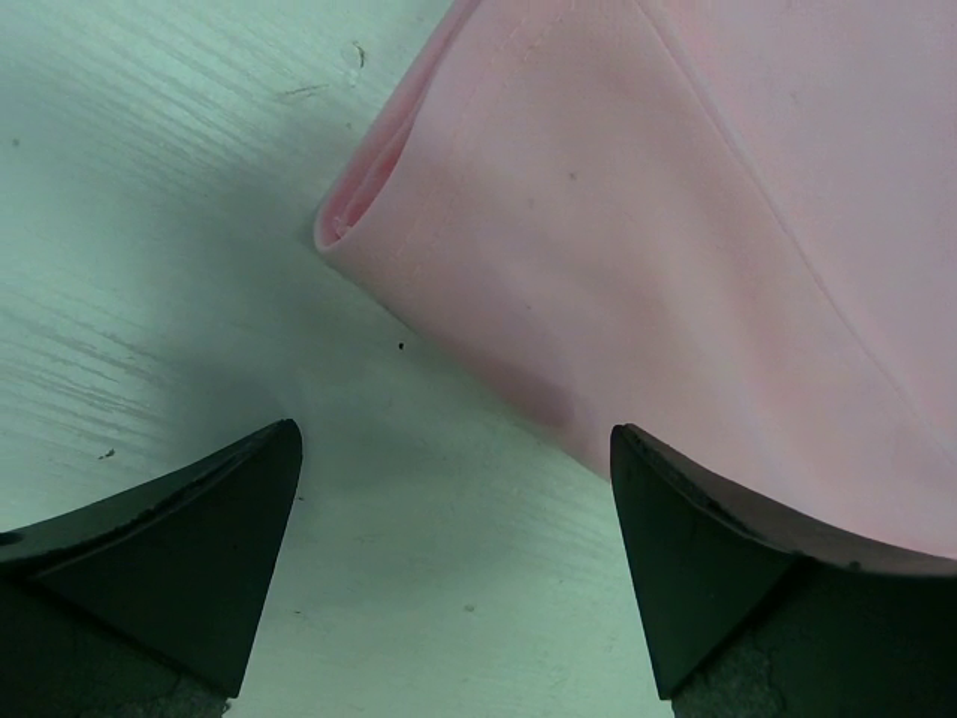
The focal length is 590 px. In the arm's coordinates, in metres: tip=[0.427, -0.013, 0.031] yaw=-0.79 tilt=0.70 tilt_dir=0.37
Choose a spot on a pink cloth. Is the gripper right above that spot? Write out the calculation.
Pink cloth: pixel (669, 217)
Spot straight below the gripper: (441, 415)
Offset right in the picture ≈ 0.066 m
Offset up in the picture ≈ 0.053 m
Picture right, in the arm's axes = (cos(yaw), sin(yaw)) = (cos(-0.79), sin(-0.79)) = (0.704, -0.710)
Picture up, in the arm's axes = (-sin(yaw), cos(yaw)) = (0.710, 0.704)
Move = offset right × picture right + offset up × picture up = 0.066 × (0.704, -0.710) + 0.053 × (0.710, 0.704) = (0.084, -0.010) m
Target = tip + move = (0.427, -0.013) + (0.084, -0.010) = (0.511, -0.023) m
Length of the move = √(0.084² + (-0.010)²) = 0.085 m
Lined up (within 0.02 m)? 0.085 ≥ 0.02, so no
